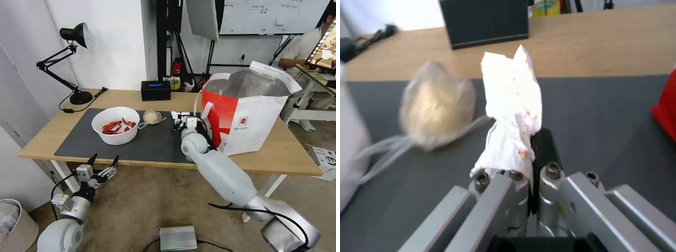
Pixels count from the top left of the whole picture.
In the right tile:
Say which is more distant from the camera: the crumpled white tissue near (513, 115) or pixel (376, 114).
Farther: pixel (376, 114)
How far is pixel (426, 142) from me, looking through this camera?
About 21.2 centimeters from the camera.
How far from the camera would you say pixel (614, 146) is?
19.5 centimeters or so.
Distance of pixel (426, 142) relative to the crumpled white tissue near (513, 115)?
Around 14.4 centimeters, point to point.
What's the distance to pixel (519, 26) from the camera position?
Looks like 39.7 centimeters.
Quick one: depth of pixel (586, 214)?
Roughly 6.8 centimeters from the viewpoint.
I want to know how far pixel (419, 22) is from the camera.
The camera is 59.6 centimeters from pixel (419, 22).
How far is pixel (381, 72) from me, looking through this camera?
Pixel (381, 72) sits about 42.5 centimeters away.
